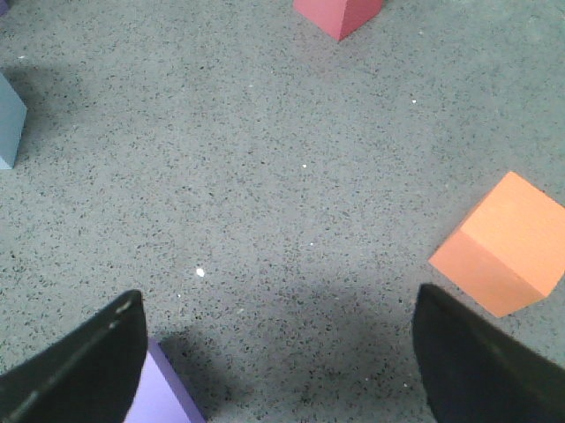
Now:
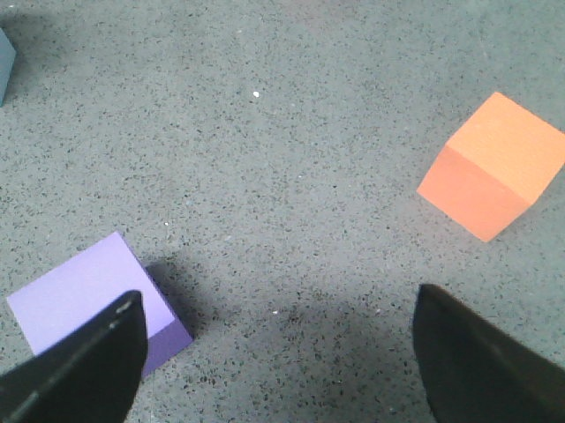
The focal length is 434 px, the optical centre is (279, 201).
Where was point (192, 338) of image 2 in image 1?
[205, 420]
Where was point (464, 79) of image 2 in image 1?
[476, 139]
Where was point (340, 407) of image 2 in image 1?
out of view
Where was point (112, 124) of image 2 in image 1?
[124, 187]
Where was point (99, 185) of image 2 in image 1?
[111, 254]
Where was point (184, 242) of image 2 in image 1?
[197, 316]
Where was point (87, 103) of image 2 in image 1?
[100, 164]
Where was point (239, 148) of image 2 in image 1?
[251, 213]
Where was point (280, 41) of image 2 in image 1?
[291, 97]
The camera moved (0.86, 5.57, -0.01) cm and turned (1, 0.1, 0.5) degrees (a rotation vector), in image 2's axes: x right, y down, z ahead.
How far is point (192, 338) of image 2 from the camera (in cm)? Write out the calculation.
In image 1: (205, 420)
Lens distortion: small
Without the rotation = (205, 420) rotated by (-1, -0.1, -0.5) degrees = (206, 430)
Disparity in y = 430 − 338 = 92 px
Pixels from centre = 430 − 201 = 229 px
Depth = (focal length × move down − pixels from centre × move ahead) ÷ disparity = (434 × 5.57 − 229 × (-0.01)) ÷ 92 = (2417.38 − (-2.29)) ÷ 92 = 2419.67 ÷ 92 = 26.3 cm
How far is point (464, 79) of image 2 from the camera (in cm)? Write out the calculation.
In image 1: (476, 139)
Lens distortion: small
Without the rotation = (476, 139) rotated by (-1, -0.1, -0.5) degrees = (474, 145)
Disparity in y = 145 − 79 = 66 px
Pixels from centre = 145 − 201 = -56 px
Depth = (focal length × move down − pixels from centre × move ahead) ÷ disparity = (434 × 5.57 − (-56) × (-0.01)) ÷ 66 = (2417.38 − 0.56) ÷ 66 = 2416.82 ÷ 66 = 36.6 cm
